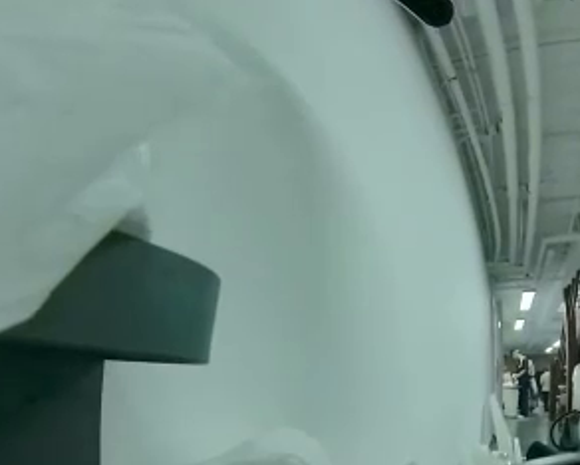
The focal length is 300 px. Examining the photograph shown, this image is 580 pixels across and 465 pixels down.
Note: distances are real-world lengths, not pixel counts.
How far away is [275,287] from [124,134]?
0.442ft

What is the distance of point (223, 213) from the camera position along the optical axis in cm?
19.6

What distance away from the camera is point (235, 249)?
0.643 ft

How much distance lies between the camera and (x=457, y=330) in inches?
34.22

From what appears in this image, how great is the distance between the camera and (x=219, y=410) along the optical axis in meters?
0.151

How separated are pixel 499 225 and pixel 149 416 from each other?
308.6 centimetres

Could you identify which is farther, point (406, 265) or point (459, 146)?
point (459, 146)

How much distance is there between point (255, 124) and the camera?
244mm

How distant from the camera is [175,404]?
0.437ft

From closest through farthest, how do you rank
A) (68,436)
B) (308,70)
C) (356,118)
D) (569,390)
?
1. (68,436)
2. (308,70)
3. (356,118)
4. (569,390)

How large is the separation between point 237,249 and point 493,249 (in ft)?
11.290

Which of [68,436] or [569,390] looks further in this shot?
[569,390]

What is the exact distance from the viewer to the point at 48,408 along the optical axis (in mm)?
95

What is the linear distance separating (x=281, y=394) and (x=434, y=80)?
1751 mm

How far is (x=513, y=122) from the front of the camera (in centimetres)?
156.1

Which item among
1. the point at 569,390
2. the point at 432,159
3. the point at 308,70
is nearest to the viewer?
the point at 308,70

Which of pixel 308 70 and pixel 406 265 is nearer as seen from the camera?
pixel 308 70

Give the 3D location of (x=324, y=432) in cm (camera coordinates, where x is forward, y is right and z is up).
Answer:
(22.1, 3.0, -17.2)

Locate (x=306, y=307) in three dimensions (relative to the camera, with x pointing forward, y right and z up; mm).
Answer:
(241, 14, -60)

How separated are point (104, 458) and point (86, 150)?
0.144 m

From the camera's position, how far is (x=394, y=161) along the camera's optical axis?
0.539 metres

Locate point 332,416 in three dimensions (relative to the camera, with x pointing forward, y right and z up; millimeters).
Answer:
(234, 39, -164)

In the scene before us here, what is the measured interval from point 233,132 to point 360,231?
193mm
